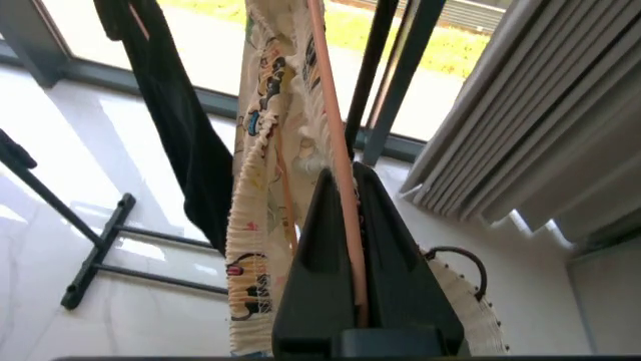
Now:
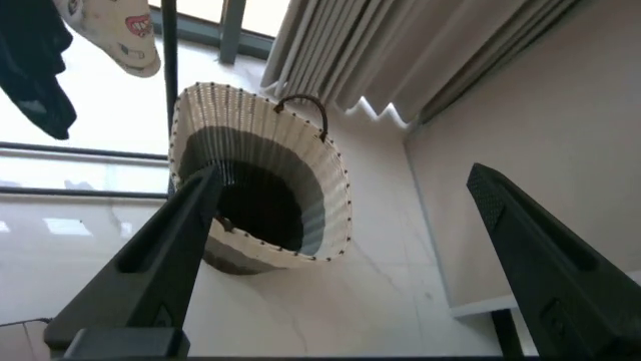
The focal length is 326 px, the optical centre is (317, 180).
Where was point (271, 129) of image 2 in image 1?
hidden
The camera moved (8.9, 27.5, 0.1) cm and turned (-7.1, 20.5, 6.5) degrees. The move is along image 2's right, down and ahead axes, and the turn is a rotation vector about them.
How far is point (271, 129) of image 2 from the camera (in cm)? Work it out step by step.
Same point in image 1: hidden, so can't triangulate
Depth: about 131.6 cm
